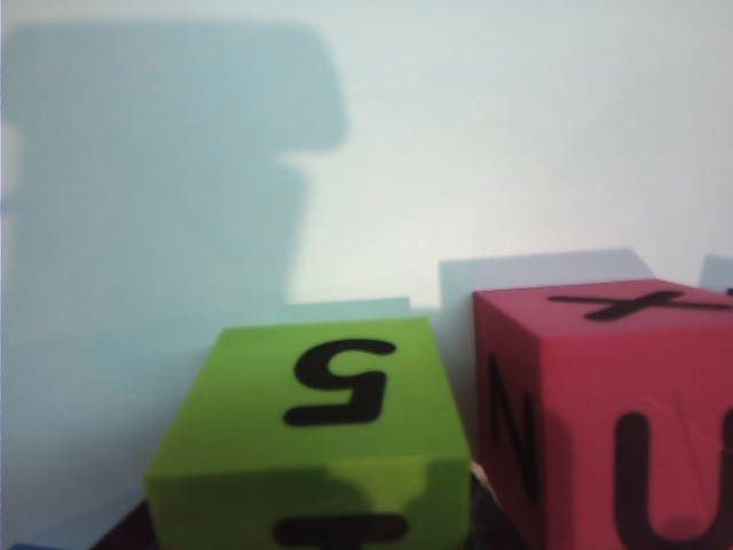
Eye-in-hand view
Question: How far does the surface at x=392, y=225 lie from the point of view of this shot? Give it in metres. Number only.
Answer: 0.137

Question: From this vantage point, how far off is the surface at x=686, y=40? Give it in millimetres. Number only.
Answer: 134

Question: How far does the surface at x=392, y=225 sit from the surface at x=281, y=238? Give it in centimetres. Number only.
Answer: 2.9

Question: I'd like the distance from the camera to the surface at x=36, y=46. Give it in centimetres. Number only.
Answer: 12.7

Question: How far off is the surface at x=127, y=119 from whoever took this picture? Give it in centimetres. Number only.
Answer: 13.0

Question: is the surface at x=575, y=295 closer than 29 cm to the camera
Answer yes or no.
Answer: Yes.

